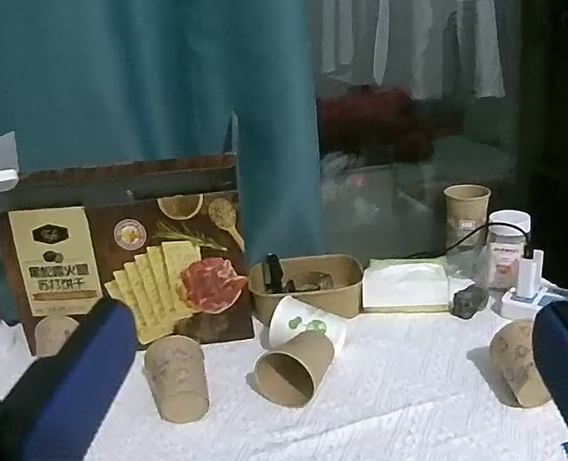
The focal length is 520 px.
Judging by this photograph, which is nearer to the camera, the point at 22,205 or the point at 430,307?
the point at 22,205

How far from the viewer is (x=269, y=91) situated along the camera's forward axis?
671 mm

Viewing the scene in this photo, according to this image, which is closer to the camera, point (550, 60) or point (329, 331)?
point (329, 331)

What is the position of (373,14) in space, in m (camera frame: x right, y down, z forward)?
(0.177, -0.429, 0.949)

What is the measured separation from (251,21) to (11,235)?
16.71 inches

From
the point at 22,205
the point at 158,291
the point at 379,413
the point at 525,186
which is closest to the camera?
the point at 379,413

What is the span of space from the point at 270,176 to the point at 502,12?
0.759 metres

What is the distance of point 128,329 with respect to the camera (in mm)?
116

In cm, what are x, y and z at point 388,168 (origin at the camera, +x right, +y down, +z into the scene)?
(23.1, -13.6, 110.9)

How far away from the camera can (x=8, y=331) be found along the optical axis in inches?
27.35

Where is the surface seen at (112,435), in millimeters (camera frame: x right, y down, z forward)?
(-194, 234, 522)

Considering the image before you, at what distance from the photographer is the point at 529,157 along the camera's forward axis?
1236 mm

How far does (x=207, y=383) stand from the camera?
2.015 feet

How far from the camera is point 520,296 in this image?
66.3 centimetres

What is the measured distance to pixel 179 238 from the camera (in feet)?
2.107

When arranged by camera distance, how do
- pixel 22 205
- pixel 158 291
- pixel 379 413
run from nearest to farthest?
pixel 379 413, pixel 22 205, pixel 158 291

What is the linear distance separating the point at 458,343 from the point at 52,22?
0.698m

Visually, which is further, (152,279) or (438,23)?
(438,23)

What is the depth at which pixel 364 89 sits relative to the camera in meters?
1.012

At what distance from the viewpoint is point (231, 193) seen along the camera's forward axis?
0.638 metres

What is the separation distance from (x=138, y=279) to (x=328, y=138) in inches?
20.99

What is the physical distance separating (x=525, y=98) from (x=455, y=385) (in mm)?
894

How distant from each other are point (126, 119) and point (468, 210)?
53.2 centimetres
